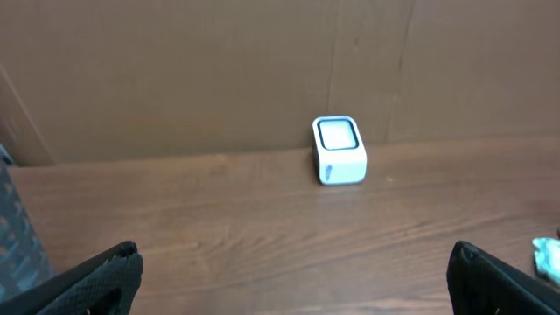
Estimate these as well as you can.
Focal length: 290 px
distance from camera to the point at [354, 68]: 579 mm
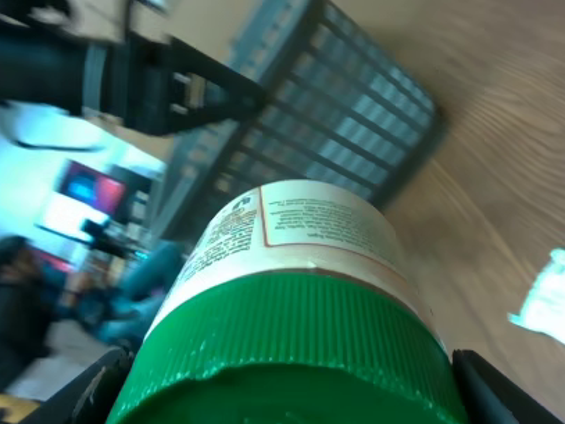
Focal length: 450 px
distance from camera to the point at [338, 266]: 85 mm
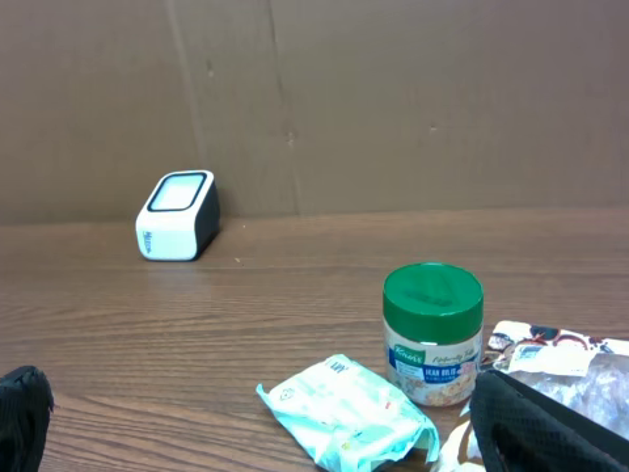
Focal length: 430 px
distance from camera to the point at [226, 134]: 623 mm
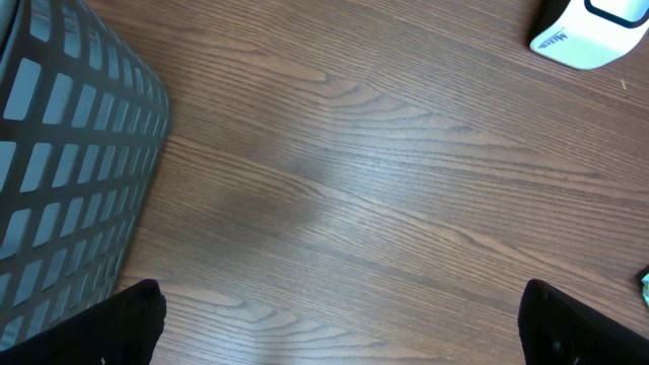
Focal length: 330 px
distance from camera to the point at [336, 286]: 398 mm
